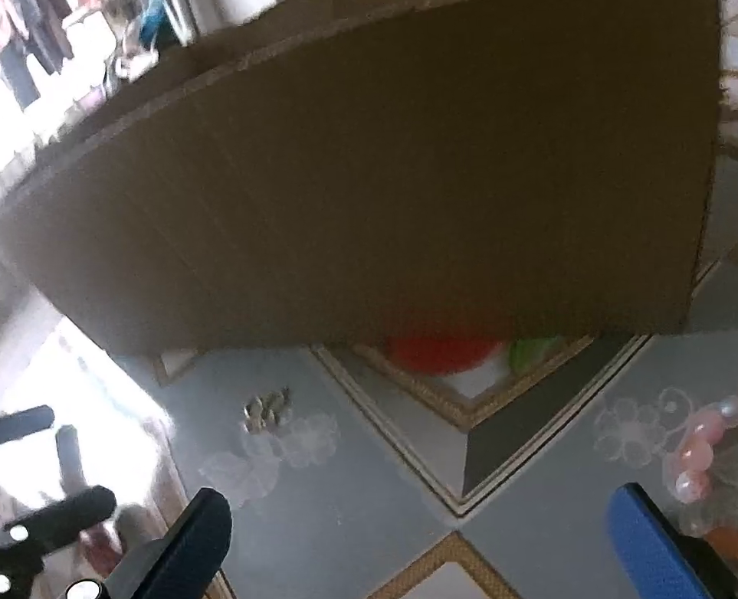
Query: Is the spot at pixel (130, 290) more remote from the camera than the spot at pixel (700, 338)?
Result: yes
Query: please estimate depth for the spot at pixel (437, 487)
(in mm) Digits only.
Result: 130
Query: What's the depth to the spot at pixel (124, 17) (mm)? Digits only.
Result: 2150
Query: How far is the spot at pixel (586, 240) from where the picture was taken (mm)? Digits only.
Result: 115
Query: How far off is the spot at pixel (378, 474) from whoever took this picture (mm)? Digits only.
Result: 140
